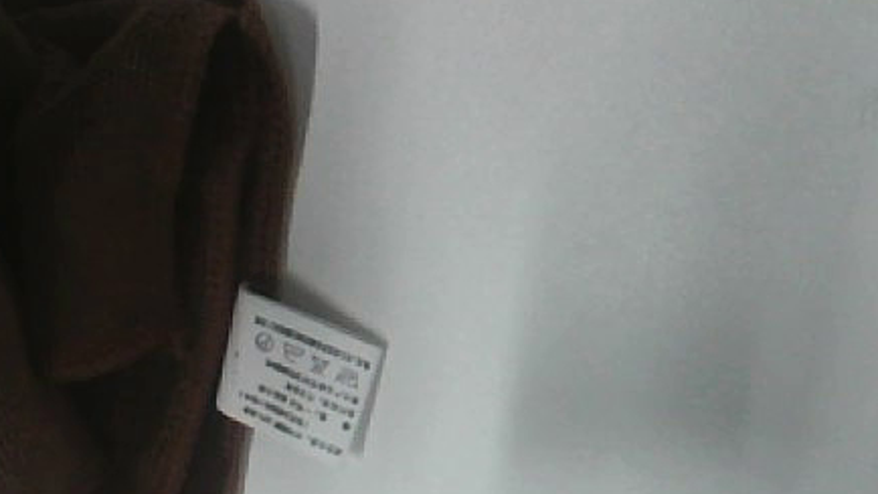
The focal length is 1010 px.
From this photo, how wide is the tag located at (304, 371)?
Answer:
0.030 meters
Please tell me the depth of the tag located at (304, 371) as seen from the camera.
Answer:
0.188 meters
